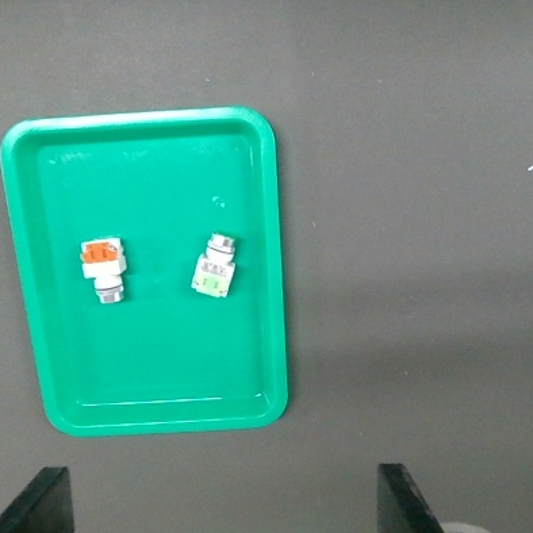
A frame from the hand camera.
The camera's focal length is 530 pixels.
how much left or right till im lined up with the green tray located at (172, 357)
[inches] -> 3.4 in to the left to line up with the green tray located at (172, 357).
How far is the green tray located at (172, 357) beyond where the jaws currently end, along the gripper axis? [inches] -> 16.3 in or so.
